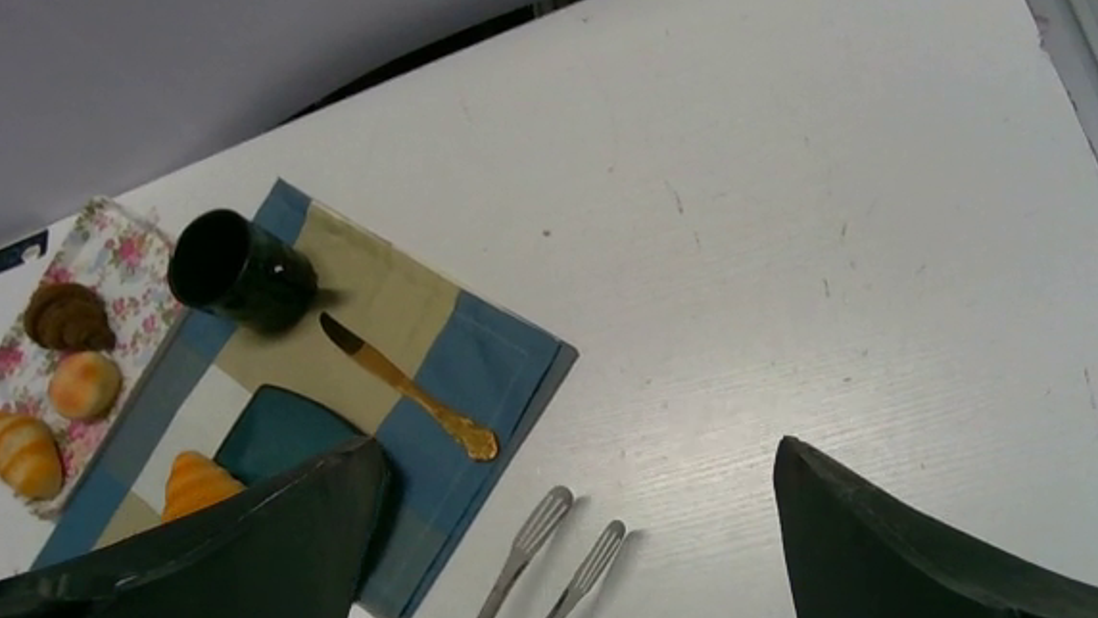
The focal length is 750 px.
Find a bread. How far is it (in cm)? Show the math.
Location: (23, 448)
Edge pixels: (27, 415), (27, 498)
Span in the image = 498 - 415 = 83 px
Actual span: about 8.3 cm
Distance from the camera = focal length * actual span / span in the image = 750 * 8.3 / 83 = 75.0 cm
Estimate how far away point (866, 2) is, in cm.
57.4
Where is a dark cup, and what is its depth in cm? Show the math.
Location: (250, 285)
Edge pixels: (223, 315), (265, 231)
Span in the image = sqrt((265 - 223)^2 + (315 - 231)^2) = 94 px
Actual span: about 7.8 cm
Distance from the camera = focal length * actual span / span in the image = 750 * 7.8 / 94 = 62.2 cm
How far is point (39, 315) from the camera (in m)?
0.73
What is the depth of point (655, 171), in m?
0.60
